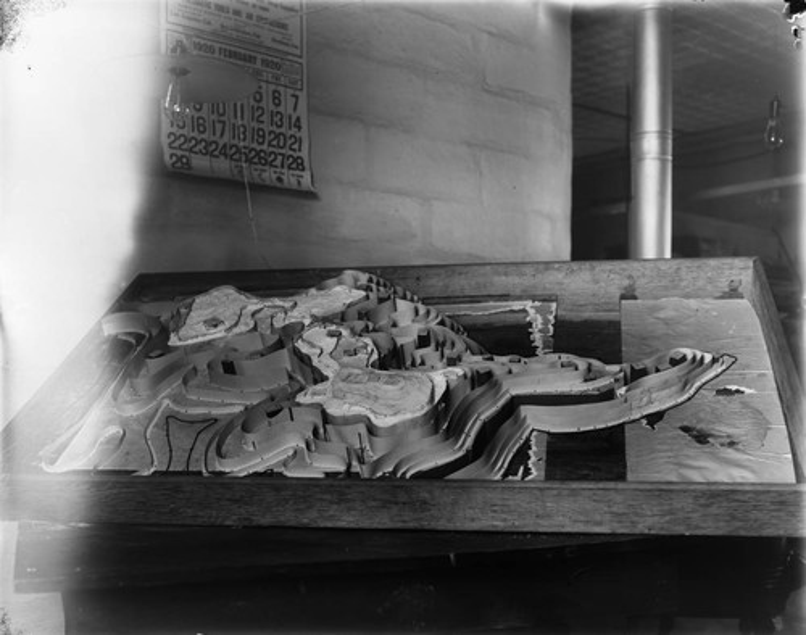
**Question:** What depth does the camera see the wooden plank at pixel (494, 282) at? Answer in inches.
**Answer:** ~111.6 inches

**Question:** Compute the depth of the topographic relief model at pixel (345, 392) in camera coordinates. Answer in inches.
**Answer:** ~95.6 inches

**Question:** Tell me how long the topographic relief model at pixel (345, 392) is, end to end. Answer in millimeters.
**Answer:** ~1106 millimeters

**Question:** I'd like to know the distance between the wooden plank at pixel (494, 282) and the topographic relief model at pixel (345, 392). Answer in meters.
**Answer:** ~0.515 meters

